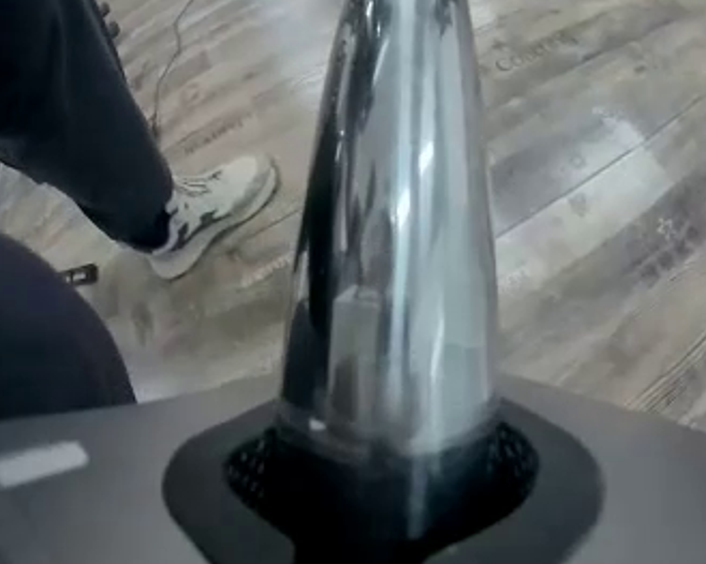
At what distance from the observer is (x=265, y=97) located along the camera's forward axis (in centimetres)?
59.7

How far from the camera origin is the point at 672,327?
345 mm

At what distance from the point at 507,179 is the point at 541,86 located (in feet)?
0.697

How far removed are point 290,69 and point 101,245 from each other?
0.563 meters

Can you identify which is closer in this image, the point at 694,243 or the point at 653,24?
the point at 694,243

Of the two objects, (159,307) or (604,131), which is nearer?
(604,131)

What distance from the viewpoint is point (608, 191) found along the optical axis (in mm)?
399

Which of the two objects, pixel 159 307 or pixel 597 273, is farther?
pixel 159 307

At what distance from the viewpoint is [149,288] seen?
1.889ft

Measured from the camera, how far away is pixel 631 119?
0.399m

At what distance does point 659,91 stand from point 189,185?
2.826ft

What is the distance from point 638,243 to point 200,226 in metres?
0.676

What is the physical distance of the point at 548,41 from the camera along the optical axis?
0.464m

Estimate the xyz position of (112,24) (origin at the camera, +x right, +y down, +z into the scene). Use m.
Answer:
(-0.961, -0.900, 0.856)

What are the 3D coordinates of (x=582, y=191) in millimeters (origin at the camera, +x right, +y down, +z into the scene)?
(349, -124, 411)

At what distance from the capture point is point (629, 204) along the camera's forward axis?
1.268 ft

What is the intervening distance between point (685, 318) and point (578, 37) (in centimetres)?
57.3

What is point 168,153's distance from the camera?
63.7cm

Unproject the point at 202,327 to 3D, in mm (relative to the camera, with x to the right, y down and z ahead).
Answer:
(-245, 79, 531)

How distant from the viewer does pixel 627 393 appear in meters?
0.354

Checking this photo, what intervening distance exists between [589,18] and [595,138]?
351 mm
